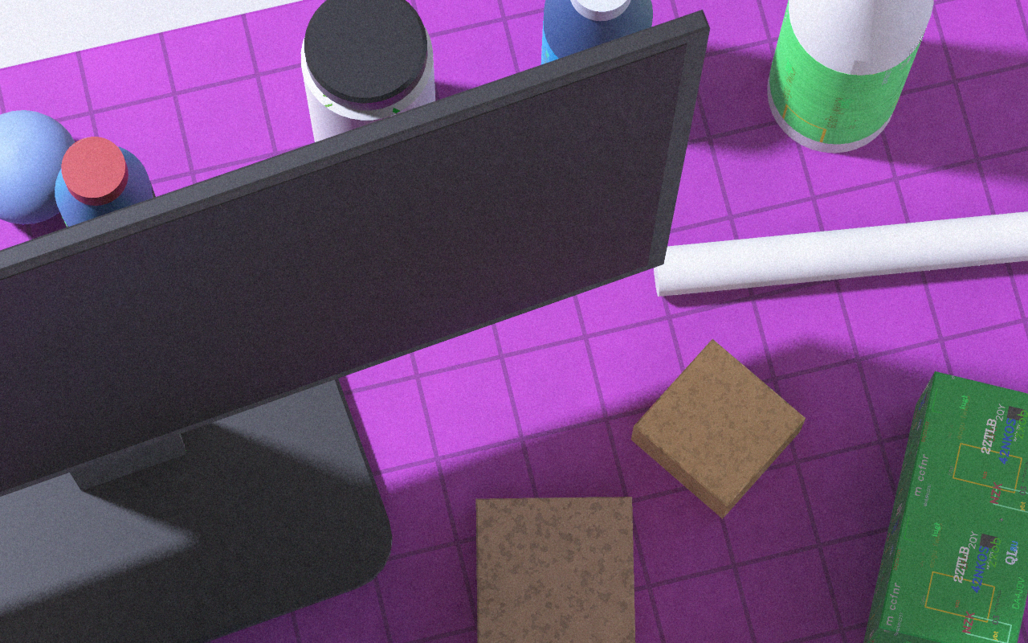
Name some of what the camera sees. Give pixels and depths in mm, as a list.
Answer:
- ball (30,165): 1579 mm
- box (717,428): 1571 mm

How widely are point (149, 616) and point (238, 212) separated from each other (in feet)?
1.341

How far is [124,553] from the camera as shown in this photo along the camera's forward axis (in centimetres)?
157.7

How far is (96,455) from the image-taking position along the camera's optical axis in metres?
1.486

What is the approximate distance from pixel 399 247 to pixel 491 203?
4.4cm

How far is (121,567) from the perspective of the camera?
1.575 meters

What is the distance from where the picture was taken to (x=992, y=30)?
1.658 metres

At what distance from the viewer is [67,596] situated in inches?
61.87

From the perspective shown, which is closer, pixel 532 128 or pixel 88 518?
pixel 532 128

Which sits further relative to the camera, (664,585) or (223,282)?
(664,585)

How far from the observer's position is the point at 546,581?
61.52 inches

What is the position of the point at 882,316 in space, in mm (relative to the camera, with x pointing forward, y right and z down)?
(1620, 185, -3)

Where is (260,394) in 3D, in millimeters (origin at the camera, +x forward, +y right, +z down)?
(1487, -117, 34)

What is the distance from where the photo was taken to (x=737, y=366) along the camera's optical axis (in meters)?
1.579

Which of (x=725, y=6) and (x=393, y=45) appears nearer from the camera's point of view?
(x=393, y=45)

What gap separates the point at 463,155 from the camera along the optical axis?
124.5cm

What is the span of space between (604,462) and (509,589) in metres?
0.085

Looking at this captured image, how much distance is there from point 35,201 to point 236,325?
261mm
